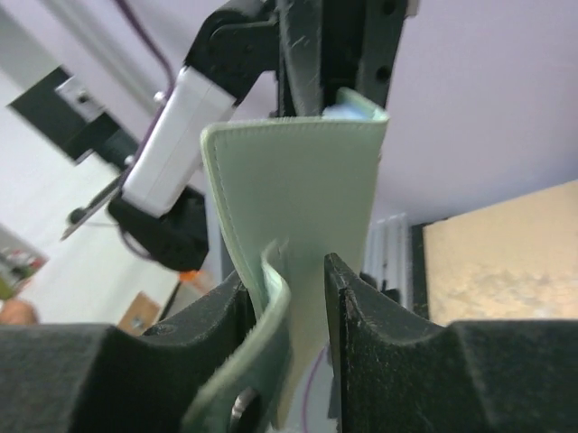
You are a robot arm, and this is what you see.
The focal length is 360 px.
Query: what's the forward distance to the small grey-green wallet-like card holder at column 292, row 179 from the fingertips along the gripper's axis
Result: 9 mm
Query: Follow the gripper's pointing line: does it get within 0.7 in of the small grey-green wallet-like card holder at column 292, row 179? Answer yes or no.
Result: No
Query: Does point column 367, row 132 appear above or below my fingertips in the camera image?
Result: Above
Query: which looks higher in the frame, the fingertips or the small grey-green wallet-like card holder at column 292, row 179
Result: The small grey-green wallet-like card holder at column 292, row 179
